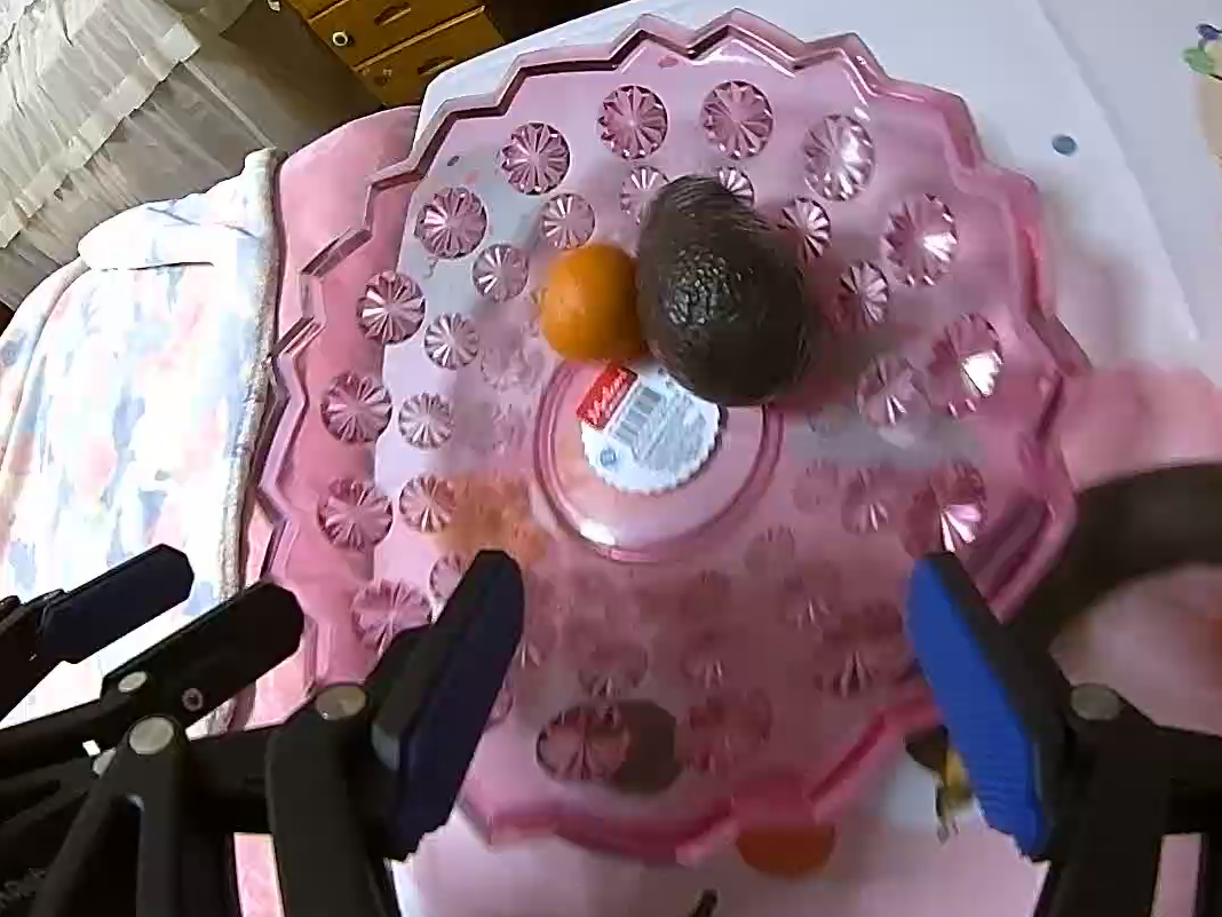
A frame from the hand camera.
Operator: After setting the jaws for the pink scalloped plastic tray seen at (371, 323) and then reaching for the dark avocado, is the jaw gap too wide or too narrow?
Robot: Too wide
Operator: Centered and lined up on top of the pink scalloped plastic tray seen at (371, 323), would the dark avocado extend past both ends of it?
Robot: No
